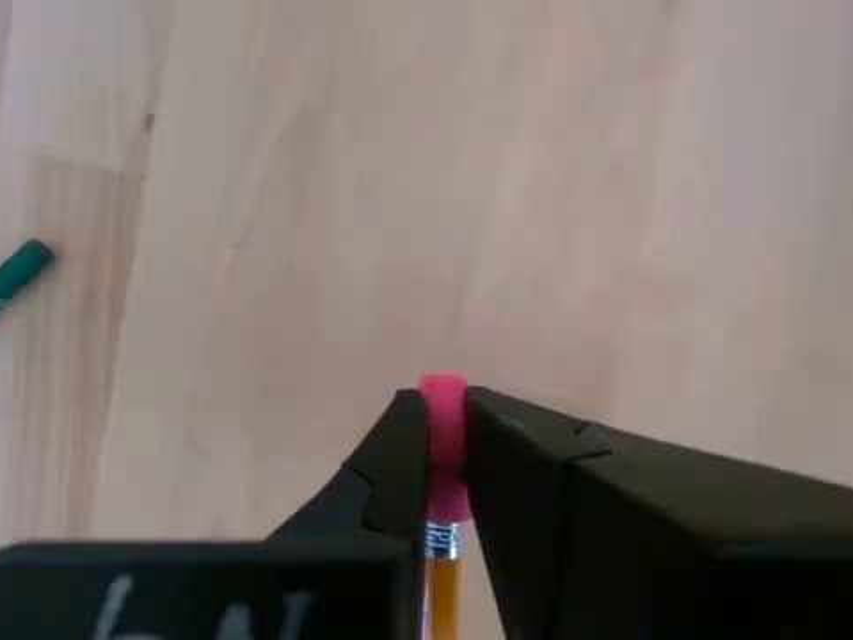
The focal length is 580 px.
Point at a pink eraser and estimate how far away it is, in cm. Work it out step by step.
Pixel: (443, 388)
Opposite edges: (443, 375), (447, 521)
Apparent size = √((447 − 443)² + (521 − 375)²) = 146 px
Real size ≈ 2.5 cm
Depth = focal length × real size ÷ apparent size = 580 × 2.5 ÷ 146 = 9.9 cm
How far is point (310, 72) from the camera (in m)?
0.162
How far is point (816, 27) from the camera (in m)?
0.154
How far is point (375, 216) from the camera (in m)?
0.163
